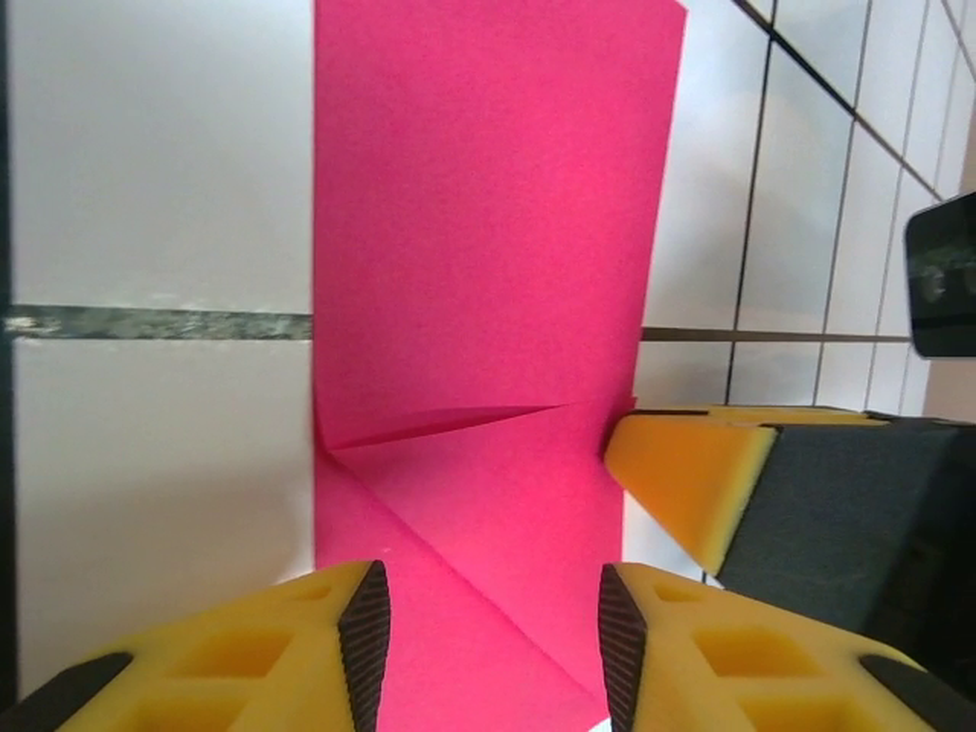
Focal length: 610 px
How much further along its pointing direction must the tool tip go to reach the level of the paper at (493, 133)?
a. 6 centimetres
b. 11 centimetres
a
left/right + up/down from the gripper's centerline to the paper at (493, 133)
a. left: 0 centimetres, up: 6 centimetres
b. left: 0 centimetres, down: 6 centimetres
a
